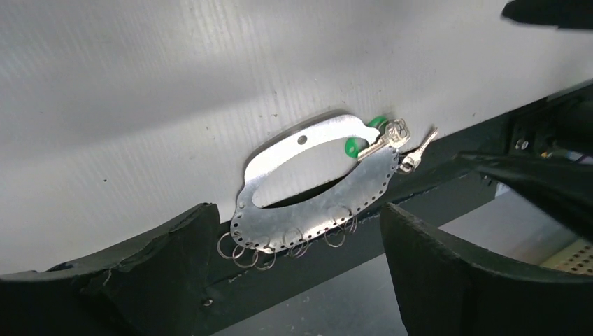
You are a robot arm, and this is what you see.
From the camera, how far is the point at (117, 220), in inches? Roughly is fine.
9 in
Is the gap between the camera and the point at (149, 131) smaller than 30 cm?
yes
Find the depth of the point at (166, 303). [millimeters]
93 mm
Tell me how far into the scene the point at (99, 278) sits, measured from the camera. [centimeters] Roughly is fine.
6 cm
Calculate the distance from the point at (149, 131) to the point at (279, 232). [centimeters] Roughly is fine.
14 cm
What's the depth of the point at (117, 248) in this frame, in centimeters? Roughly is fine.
9 cm
